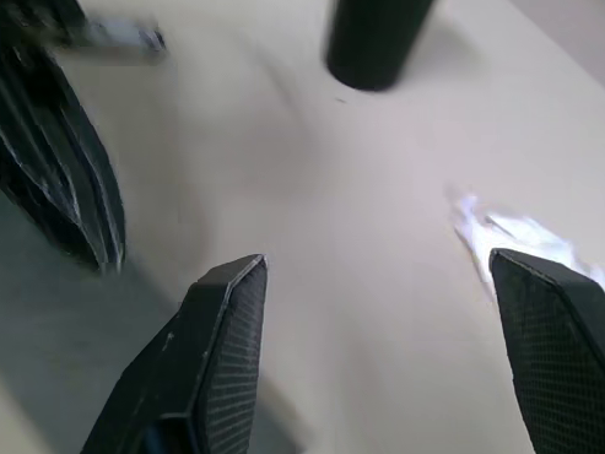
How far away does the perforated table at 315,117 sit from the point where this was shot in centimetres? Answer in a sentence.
I don't see any perforated table in this image.
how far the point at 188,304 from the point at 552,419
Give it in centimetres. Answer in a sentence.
Going straight from the point at 188,304 to the point at 552,419 covers 5.9cm.
